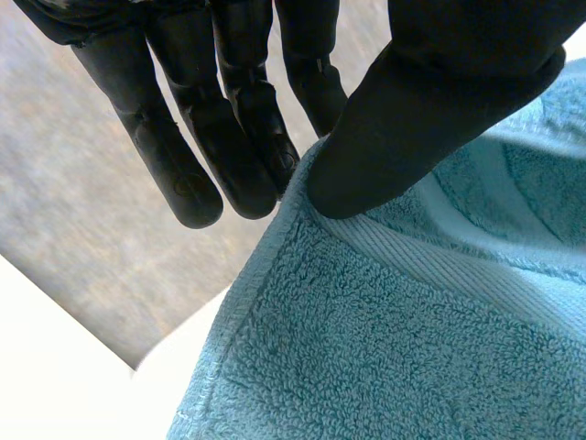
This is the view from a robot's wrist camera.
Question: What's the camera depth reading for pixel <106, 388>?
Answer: 21.1 in

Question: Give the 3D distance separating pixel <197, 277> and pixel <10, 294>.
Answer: 10.5 in

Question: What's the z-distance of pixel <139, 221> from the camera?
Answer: 23.5 in

